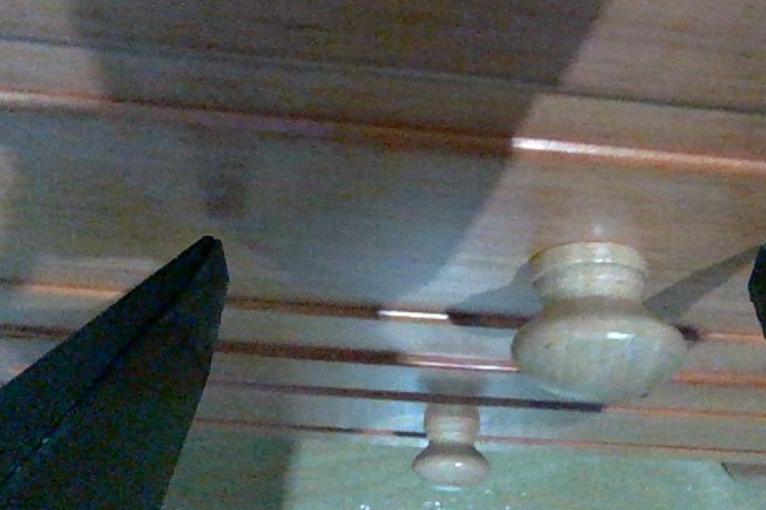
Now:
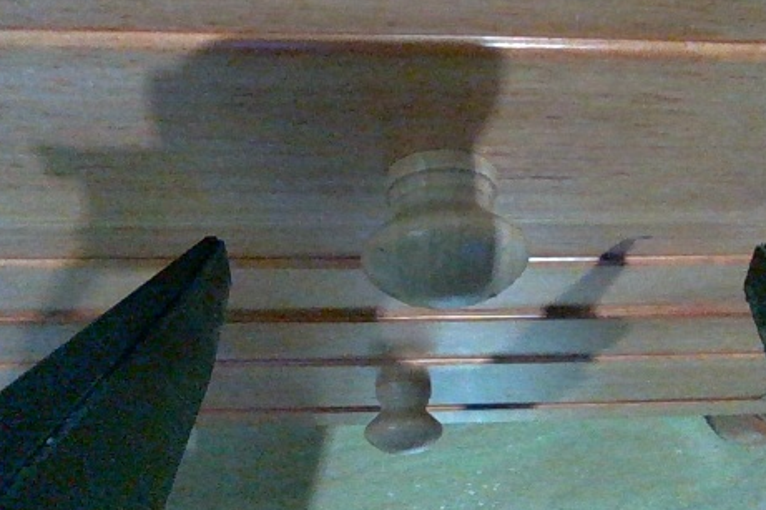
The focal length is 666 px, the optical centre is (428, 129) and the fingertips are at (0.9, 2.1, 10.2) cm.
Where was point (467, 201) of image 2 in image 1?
[628, 299]
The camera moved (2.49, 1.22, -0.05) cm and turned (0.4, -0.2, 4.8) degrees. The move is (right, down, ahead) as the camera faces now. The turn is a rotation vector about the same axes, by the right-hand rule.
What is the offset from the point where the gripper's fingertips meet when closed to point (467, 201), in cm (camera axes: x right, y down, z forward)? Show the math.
In image 1: (628, 299)
Lens distortion: small
Without the rotation = (628, 299) rotated by (-0.4, 0.2, -4.8) degrees = (645, 287)
Parallax in x = 645 - 467 = 178 px
Pixels from centre = 645 - 428 = 217 px
Depth = (focal length * move right - pixels from centre * move ahead) / parallax = (666 * 2.49 - 217 * (-0.05)) / 178 = (1658.34 - (-10.85)) / 178 = 1669.19 / 178 = 9.4 cm
Right of the camera = (x - centre x) * depth / focal length = (467 - 428) * 9.4 / 666 = 0.6 cm
Down from the camera = (y - centre y) * depth / focal length = (201 - 129) * 9.4 / 666 = 1.0 cm
Offset = (right, down, depth) - fingertips = (0.6, 1.0, 9.4) - (0.9, 2.1, 10.2) = (-0.3, -1.1, -0.8) cm
Between the fingers? maybe
